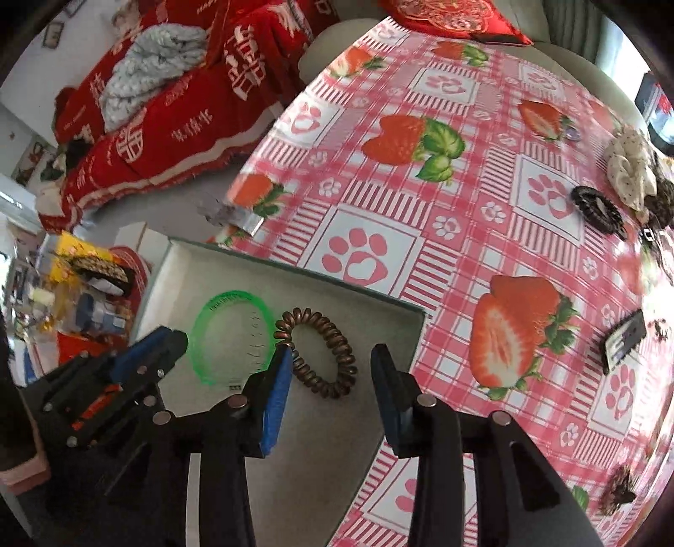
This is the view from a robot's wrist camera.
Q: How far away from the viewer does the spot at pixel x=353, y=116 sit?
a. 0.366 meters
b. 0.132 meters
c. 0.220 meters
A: c. 0.220 meters
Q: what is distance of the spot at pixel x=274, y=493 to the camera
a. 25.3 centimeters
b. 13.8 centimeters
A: b. 13.8 centimeters
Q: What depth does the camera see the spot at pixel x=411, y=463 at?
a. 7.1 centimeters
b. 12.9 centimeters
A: b. 12.9 centimeters
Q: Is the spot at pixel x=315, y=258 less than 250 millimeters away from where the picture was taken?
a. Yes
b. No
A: a. Yes
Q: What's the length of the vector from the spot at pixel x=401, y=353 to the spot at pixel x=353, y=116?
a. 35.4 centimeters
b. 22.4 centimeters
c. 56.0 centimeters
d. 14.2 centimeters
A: b. 22.4 centimeters
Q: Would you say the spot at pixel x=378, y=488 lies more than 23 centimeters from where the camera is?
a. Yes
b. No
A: b. No
